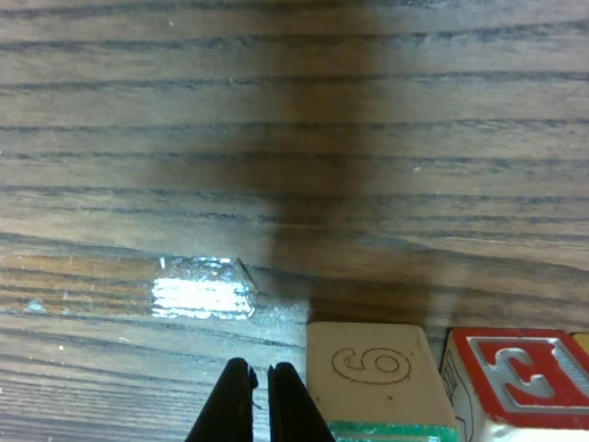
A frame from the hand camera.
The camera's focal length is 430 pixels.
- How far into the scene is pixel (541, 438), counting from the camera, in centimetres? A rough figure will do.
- approx. 9 centimetres
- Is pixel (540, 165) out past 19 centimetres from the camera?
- nope
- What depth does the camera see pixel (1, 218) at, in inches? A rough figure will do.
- approx. 4 inches
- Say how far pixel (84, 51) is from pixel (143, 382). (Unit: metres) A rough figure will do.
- approx. 0.09 metres
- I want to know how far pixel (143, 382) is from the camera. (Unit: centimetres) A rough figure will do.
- approx. 12 centimetres
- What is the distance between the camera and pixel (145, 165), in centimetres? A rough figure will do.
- approx. 9 centimetres
